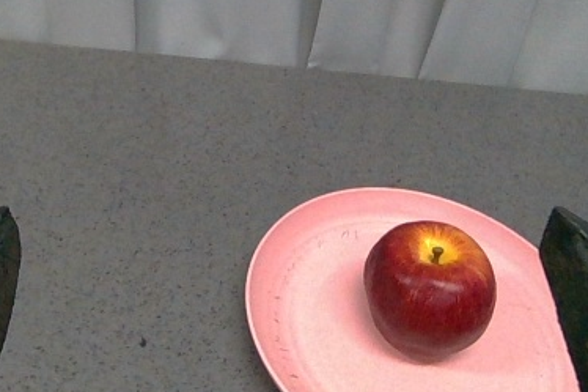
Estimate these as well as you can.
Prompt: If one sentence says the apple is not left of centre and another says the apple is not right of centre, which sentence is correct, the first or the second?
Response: the first

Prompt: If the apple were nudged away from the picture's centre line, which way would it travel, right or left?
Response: right

